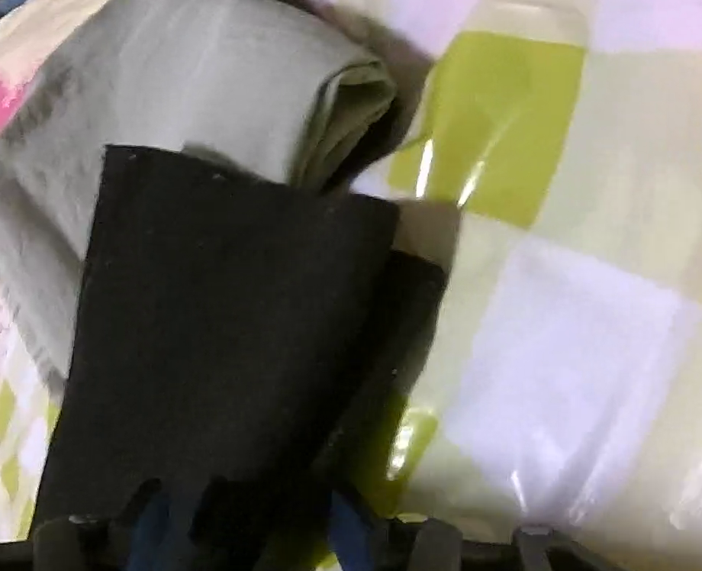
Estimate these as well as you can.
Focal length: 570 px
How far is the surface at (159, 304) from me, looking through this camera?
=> About 18 centimetres from the camera.
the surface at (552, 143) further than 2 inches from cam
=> yes
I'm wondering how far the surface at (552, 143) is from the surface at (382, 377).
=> Just about 7 centimetres.
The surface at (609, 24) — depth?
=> It's roughly 12 centimetres from the lens.
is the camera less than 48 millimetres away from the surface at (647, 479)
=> no
